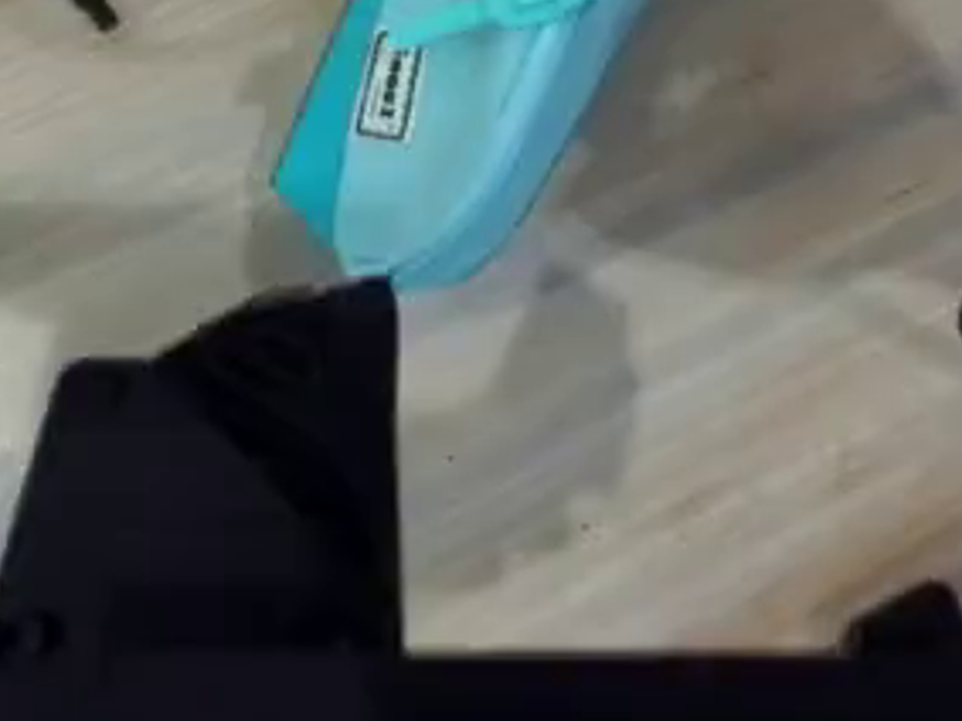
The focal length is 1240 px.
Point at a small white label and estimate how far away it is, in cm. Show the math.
Pixel: (396, 66)
Opposite edges: (380, 136), (397, 53)
Span in pixels = sqrt((397 - 380)^2 + (136 - 53)^2) = 85 px
Physical span: about 2.5 cm
Depth = focal length * physical span / span in pixels = 1240 * 2.5 / 85 = 36.5 cm
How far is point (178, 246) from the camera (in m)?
0.393
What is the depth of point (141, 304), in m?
0.388
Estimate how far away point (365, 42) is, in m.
0.381
